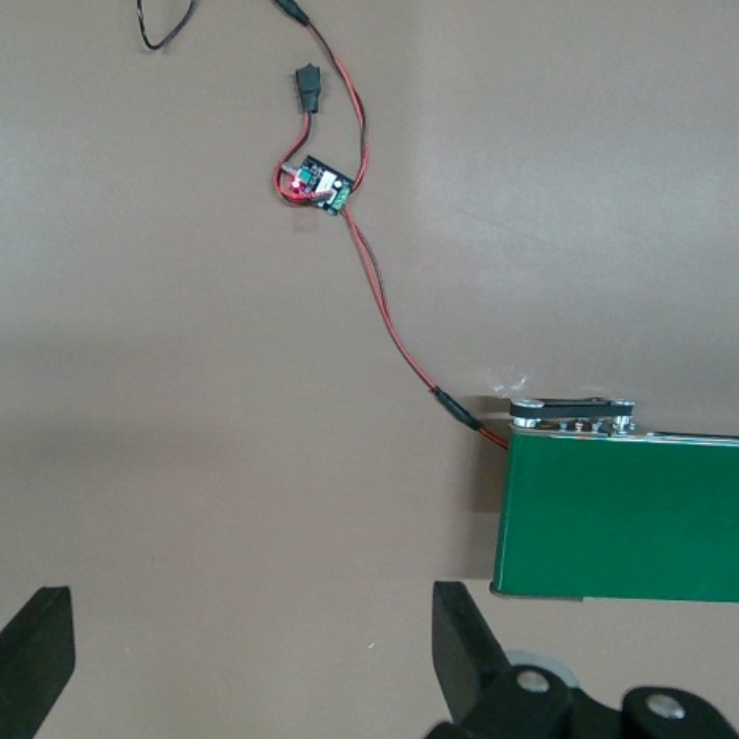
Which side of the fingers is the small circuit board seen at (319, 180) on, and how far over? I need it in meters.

right: 0.031 m

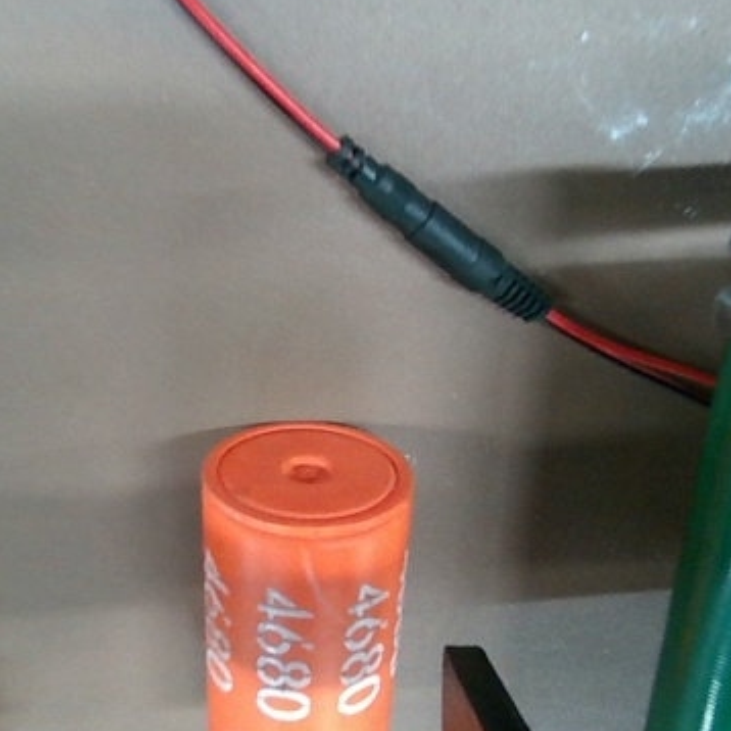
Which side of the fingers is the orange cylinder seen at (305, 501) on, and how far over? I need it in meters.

right: 0.019 m

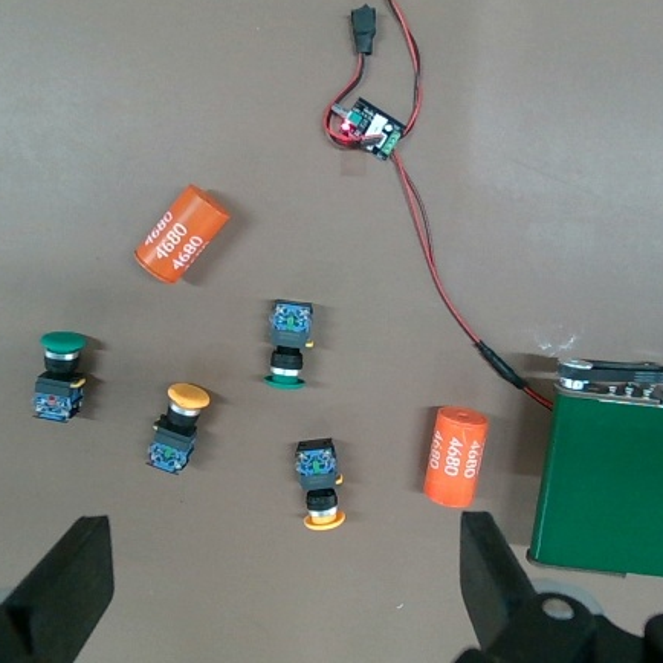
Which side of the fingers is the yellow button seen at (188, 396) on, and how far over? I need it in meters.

left: 0.117 m

